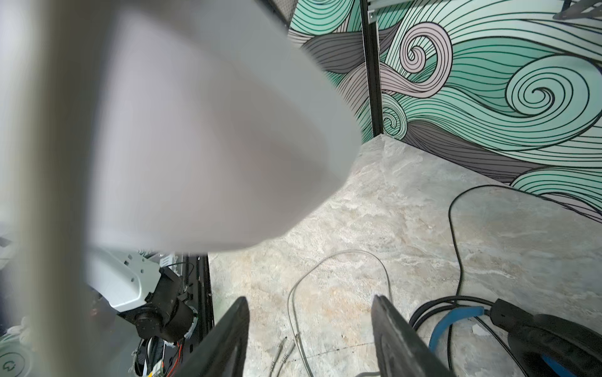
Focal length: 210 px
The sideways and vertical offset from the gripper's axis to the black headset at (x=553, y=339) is 27 centimeters to the right and 16 centimeters down.
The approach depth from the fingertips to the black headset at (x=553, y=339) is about 7 centimeters.
